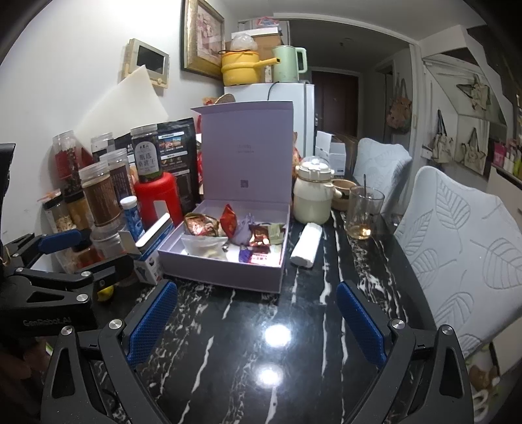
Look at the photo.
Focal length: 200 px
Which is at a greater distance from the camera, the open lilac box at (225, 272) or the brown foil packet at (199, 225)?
I'd go with the brown foil packet.
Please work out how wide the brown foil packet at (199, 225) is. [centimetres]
That'd be about 4.5 cm.
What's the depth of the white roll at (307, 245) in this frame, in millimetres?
Roughly 388 mm.
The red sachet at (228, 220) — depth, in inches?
Somewhere near 16.2 in.
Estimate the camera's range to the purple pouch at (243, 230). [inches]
I'd estimate 16.5 in.
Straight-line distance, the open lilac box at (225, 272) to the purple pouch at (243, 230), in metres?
Estimated: 0.129 m.
